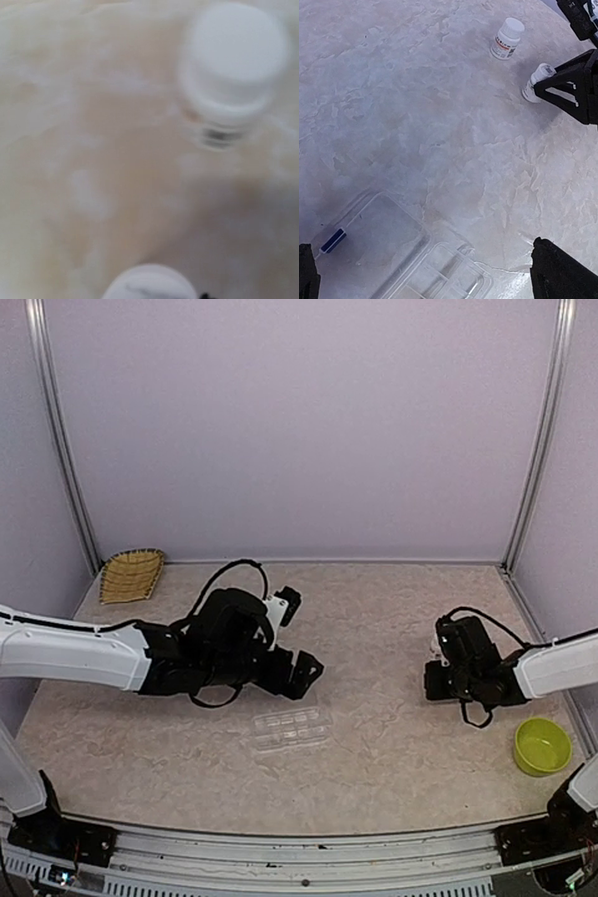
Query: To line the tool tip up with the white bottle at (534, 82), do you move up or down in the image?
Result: Up in the wrist-cam view.
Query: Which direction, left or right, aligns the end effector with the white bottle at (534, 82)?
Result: It's right for the white bottle at (534, 82).
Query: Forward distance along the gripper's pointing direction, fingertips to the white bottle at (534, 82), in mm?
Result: Approximately 224 mm.
